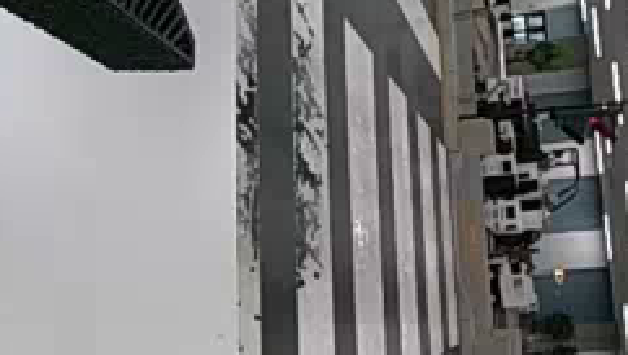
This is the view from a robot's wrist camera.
From the viewpoint of this photo, point [616, 255] is 11.3 metres away.
The distance from the camera to point [486, 348] is 6.2 metres.
Point [81, 307] has a depth from the camera of 0.4 metres.
In camera coordinates, point [533, 130] has a depth of 9.6 metres.
Point [299, 141] has a depth from the camera of 2.7 metres.
From the viewpoint of this photo, point [250, 252] is 2.1 metres away.
